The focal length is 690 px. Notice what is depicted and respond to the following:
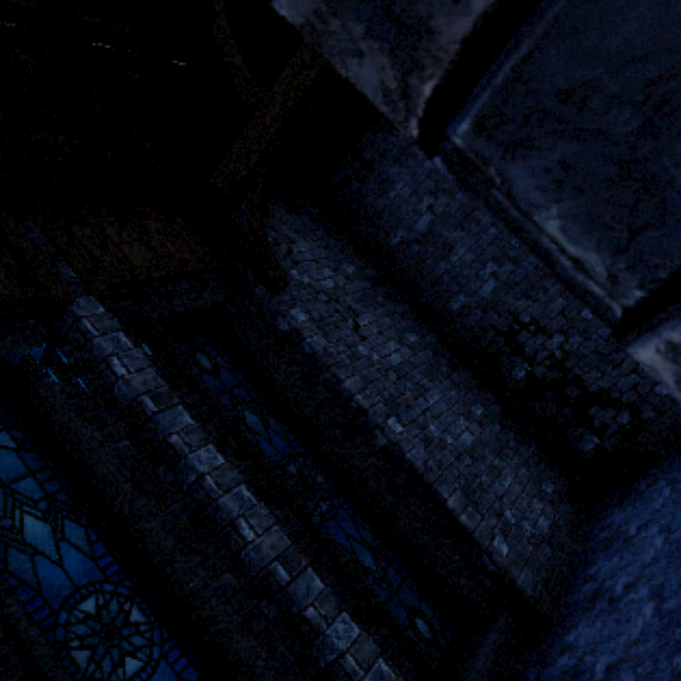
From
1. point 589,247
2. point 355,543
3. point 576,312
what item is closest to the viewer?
point 589,247

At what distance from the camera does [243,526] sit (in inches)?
240

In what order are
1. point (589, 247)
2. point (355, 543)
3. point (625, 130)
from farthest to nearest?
point (355, 543)
point (589, 247)
point (625, 130)

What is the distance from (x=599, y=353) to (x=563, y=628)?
454cm

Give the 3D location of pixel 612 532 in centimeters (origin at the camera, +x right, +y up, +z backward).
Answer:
(367, -261, -952)

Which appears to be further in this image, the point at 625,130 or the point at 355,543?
the point at 355,543

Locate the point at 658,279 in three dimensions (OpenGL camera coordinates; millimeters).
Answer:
(214, 41, -476)

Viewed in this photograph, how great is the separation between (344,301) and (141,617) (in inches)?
239

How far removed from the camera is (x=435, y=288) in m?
11.9

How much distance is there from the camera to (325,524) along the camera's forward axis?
7.60 meters

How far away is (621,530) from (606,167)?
9.90m

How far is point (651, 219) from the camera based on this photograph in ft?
1.53

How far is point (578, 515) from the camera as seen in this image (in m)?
10.7

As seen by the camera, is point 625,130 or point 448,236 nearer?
point 625,130

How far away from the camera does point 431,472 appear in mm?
8711

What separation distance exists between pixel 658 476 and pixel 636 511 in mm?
922

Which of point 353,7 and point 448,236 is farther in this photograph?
point 448,236

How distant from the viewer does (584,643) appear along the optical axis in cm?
715

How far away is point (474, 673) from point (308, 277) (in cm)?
576

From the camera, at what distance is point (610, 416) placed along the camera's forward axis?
11.0 meters

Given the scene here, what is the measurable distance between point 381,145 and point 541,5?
11866 mm

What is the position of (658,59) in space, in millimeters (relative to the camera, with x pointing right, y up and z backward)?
(198, 176, -440)

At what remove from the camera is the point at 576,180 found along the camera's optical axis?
48 cm
